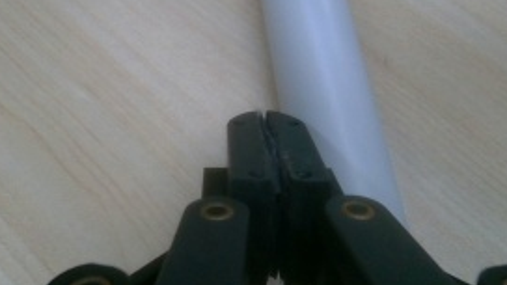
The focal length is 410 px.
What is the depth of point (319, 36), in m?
0.121
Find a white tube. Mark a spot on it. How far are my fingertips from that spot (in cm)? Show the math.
Where the fingertips would meet: at (256, 140), depth ≈ 11.2 cm
White tube: at (325, 95), depth ≈ 9.8 cm
Ahead = object depth - fingertip depth = 9.8 - 11.2 = -1.4 cm
Right of the fingertips ≈ 1.6 cm
Down from the fingertips ≈ -1.2 cm
Straight-line distance = √(ahead² + right² + down²) = √((-1.4)² + 1.6² + (-1.2)²) = 2.4 cm
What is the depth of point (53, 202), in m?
0.120
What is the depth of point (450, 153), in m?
0.121
